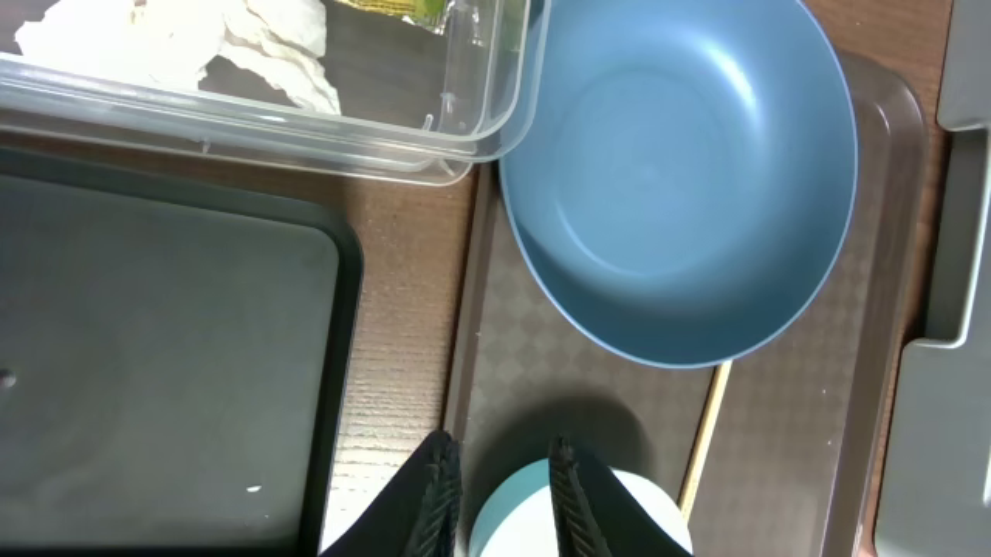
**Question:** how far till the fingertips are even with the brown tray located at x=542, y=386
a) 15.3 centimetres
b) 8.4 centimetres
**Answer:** a)

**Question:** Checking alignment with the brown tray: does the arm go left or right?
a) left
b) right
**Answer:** b)

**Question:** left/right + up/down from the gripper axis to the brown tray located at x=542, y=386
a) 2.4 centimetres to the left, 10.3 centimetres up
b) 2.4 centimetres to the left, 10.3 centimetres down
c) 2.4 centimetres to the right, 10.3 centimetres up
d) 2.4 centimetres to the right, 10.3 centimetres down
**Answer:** d)

